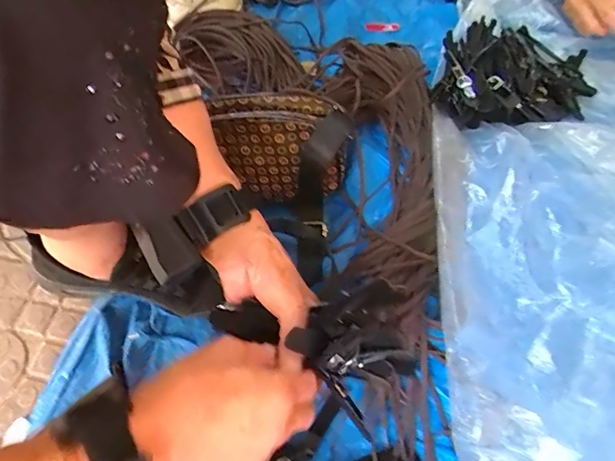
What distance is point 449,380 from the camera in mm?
437

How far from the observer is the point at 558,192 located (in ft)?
1.62

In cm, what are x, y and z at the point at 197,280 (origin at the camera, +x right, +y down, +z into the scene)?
(-11.7, 5.4, 45.4)

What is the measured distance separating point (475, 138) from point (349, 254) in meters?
0.24

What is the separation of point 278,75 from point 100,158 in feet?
1.68

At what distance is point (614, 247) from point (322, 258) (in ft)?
1.00

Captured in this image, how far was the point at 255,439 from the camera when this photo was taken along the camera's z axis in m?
0.26

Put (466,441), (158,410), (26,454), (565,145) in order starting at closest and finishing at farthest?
(26,454) → (158,410) → (466,441) → (565,145)

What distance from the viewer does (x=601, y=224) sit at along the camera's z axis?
0.44 meters

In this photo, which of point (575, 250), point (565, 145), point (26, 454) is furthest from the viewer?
point (565, 145)

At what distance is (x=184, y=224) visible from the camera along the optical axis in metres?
0.34

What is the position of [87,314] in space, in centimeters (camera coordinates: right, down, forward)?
(-25.8, 9.8, 49.8)

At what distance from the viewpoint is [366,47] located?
1.973ft

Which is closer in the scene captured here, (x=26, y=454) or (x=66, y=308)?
(x=26, y=454)

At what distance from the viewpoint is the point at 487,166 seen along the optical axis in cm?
54.9

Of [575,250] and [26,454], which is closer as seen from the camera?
[26,454]

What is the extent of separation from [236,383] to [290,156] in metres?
0.29

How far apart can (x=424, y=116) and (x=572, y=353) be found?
33.4 cm

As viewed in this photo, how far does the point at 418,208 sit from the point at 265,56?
33.5 centimetres

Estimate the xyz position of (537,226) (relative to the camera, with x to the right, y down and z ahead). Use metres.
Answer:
(0.257, -0.005, 0.476)

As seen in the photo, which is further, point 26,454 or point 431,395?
point 431,395

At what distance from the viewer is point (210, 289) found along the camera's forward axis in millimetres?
454

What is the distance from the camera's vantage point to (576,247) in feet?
1.47
